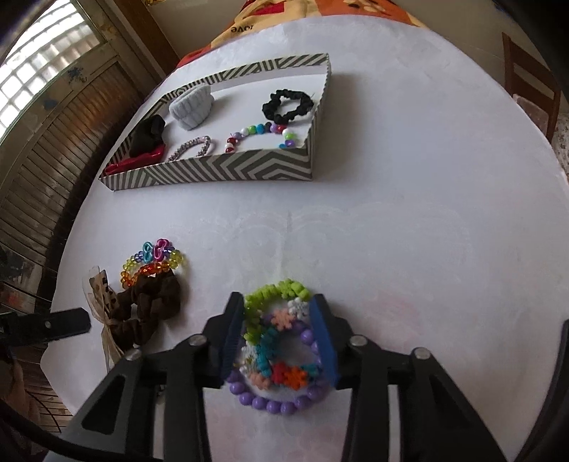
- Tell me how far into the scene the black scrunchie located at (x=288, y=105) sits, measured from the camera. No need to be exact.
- Maybe 9 in.
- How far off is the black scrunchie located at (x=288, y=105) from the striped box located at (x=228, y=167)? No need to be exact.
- It's about 5 in.
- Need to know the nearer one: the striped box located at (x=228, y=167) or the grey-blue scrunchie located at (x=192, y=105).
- The striped box is the nearer one.
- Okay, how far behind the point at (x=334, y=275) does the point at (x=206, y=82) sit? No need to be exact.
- 6 in behind.
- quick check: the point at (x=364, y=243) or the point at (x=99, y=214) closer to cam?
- I'd say the point at (x=364, y=243).
